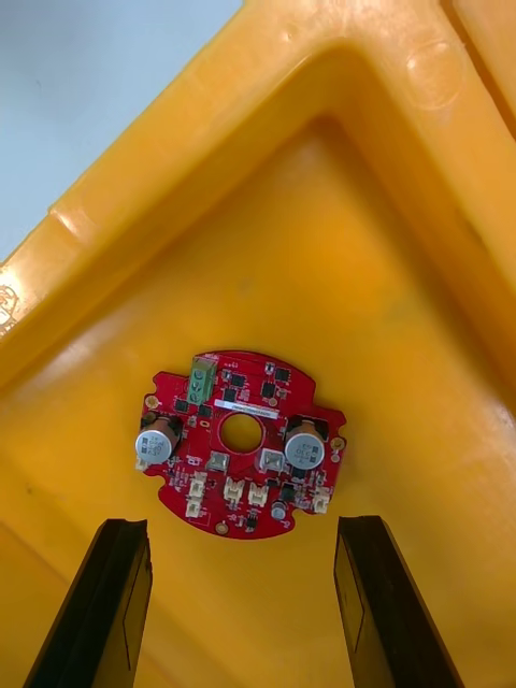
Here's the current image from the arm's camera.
| pixel <209, 274> camera distance | 17.2 centimeters |
| the round red circuit board seen at <242, 443> depth estimate | 19.1 centimeters |
| pixel <170, 158> vs pixel <85, 301> nearer | pixel <170, 158> |
